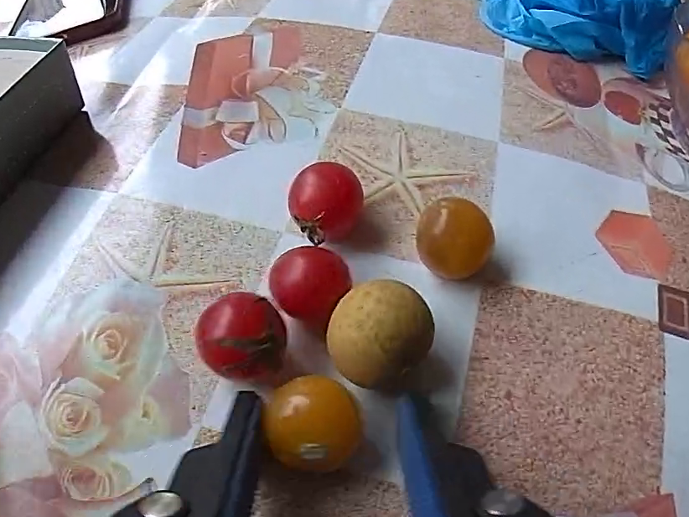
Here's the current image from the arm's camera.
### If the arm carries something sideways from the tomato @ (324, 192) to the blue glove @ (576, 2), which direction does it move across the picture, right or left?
Right.

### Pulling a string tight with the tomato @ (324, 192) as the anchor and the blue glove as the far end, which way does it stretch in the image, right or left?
Right.

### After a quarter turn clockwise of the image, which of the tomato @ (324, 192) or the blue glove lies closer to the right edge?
The blue glove.

